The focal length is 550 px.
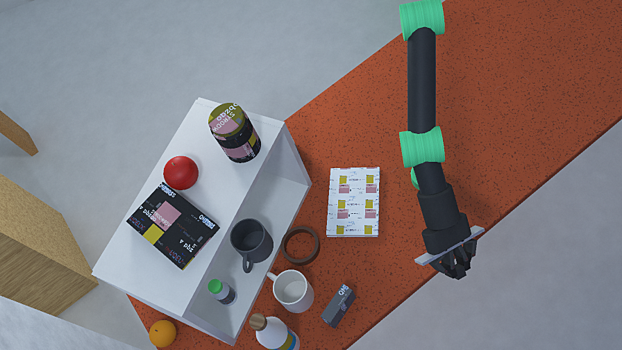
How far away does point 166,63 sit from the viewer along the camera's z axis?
279.1 centimetres

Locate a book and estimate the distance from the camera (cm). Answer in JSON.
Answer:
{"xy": [353, 202], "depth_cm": 131.9}

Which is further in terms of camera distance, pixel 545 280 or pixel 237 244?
pixel 545 280

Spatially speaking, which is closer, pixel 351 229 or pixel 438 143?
pixel 438 143

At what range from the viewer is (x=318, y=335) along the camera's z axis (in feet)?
3.952

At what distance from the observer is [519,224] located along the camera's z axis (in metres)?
2.043

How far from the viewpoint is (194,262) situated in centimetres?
102.5

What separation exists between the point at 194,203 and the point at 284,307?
1.122ft

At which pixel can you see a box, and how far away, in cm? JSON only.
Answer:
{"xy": [173, 225], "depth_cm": 104.5}

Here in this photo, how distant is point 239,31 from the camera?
2792mm

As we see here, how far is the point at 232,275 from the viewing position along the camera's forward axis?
1294mm

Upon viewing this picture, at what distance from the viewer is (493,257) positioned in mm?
2007

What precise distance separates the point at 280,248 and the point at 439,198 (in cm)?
57.8

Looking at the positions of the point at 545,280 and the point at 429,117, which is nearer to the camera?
the point at 429,117

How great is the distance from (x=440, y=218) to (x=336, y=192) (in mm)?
530

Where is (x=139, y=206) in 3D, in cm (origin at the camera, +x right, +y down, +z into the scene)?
(-33.8, 6.2, 108.0)

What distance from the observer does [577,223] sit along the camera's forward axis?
78.81 inches

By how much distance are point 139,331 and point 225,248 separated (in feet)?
3.422

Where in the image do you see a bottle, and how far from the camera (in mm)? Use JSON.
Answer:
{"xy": [222, 292], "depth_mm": 1198}

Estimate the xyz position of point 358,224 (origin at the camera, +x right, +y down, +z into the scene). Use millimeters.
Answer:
(112, 117, 1290)
